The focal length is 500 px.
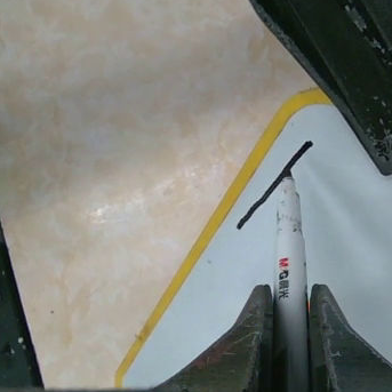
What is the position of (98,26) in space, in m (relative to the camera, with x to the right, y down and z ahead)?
(-0.083, -0.150, 0.481)

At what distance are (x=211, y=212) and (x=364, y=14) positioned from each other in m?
0.278

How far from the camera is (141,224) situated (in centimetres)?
42.3

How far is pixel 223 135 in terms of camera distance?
0.428 m

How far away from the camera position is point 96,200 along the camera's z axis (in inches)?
17.21

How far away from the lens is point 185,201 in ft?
1.377

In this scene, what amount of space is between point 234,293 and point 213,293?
0.014 meters

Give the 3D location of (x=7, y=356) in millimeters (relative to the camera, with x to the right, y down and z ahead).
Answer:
(-142, 125, 416)

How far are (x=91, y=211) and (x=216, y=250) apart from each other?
213mm

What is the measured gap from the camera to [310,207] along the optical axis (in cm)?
20.2

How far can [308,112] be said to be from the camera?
0.615 ft

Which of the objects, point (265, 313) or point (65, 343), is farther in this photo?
point (65, 343)

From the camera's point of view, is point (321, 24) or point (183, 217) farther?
point (183, 217)

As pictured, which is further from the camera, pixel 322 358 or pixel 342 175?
pixel 342 175

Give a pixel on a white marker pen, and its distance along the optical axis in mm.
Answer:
(287,234), 153 mm

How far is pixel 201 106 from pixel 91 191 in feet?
0.379

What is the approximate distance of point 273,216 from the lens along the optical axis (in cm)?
21.5

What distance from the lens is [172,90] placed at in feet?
1.473
